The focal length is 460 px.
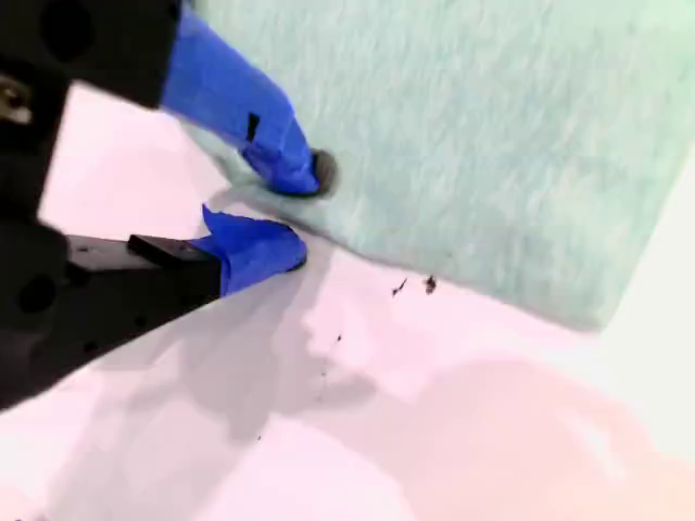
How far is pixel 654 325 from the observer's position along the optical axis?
10.5 centimetres

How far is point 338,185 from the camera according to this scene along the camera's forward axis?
0.14 meters

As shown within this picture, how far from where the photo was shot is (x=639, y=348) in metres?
0.10

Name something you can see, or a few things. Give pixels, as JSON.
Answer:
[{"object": "cloth", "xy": [489, 129]}]

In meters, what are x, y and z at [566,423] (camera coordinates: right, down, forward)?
(0.043, 0.042, 0.104)

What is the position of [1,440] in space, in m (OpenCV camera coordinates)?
(-0.119, 0.067, 0.155)

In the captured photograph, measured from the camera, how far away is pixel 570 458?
0.10m

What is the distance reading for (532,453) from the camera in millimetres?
105

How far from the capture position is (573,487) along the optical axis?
0.10 metres

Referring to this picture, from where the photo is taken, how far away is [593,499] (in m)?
0.10

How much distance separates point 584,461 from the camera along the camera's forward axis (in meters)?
0.10
